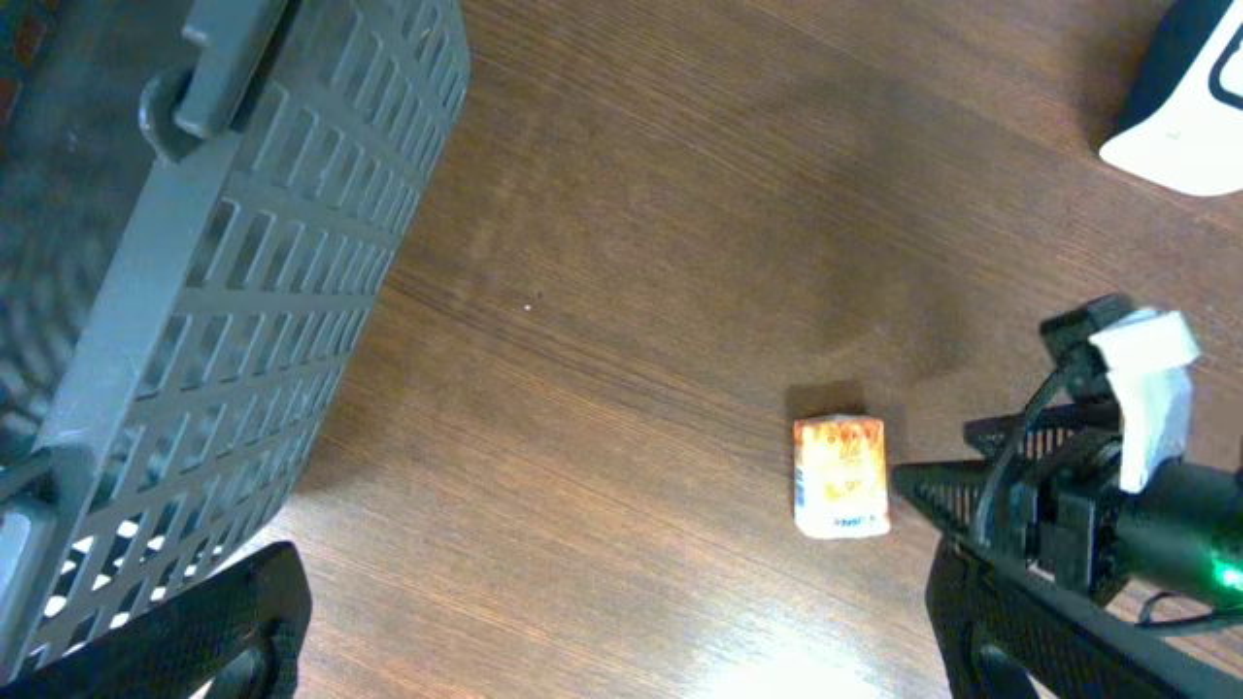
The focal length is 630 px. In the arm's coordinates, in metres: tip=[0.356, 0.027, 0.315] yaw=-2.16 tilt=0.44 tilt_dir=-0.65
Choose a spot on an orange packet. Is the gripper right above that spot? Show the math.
Orange packet: pixel (839, 439)
Where the gripper would land: (606, 395)
Gap right in the image ~ 0.151 m
Gap up in the image ~ -0.026 m
Image right, in the arm's axes = (cos(yaw), sin(yaw)) = (cos(-2.16), sin(-2.16)) = (-0.556, -0.831)
Image up, in the arm's axes = (-sin(yaw), cos(yaw)) = (0.831, -0.556)
Move = gap right * image right + gap up * image up = 0.151 * (-0.556, -0.831) + (-0.026) * (0.831, -0.556) = (-0.106, -0.111) m
Goal = tip + move = (0.356, 0.027) + (-0.106, -0.111) = (0.250, -0.084) m
Distance to move = sqrt((-0.106)**2 + (-0.111)**2) = 0.153 m
Lined up (within 0.02 m)? 0.153 >= 0.02, so no
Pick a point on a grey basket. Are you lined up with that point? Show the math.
Grey basket: pixel (191, 381)
Where the gripper would land: (606, 395)
Gap right in the image ~ -0.142 m
Gap up in the image ~ 0.020 m
Image right, in the arm's axes = (cos(yaw), sin(yaw)) = (cos(-2.16), sin(-2.16)) = (-0.556, -0.831)
Image up, in the arm's axes = (-sin(yaw), cos(yaw)) = (0.831, -0.556)
Move = gap right * image right + gap up * image up = -0.142 * (-0.556, -0.831) + 0.020 * (0.831, -0.556) = (0.096, 0.107) m
Goal = tip + move = (0.356, 0.027) + (0.096, 0.107) = (0.452, 0.134) m
Distance to move = sqrt(0.096**2 + 0.107**2) = 0.144 m
Lined up (within 0.02 m)? 0.144 >= 0.02, so no
